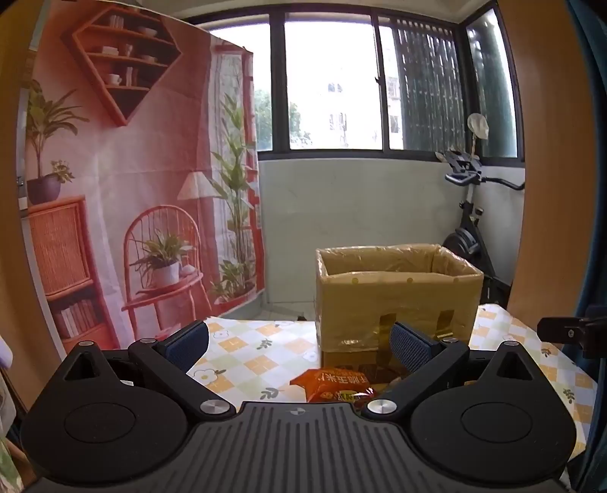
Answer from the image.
In the real scene, the spot at pixel [327, 227] and the checked flower-print cloth located at [247, 349] are separated by 1.33 m, point to point.
The printed backdrop located at [125, 171] lies at roughly 0.85 m from the camera.
Measured from the camera, the checked flower-print cloth located at [247, 349] is 0.62 m away.
In this image, the depth of the orange packet located at [334, 385] is roughly 0.36 m.
The orange packet located at [334, 385] lies at a distance from the spot at pixel [209, 166] of about 1.16 m.
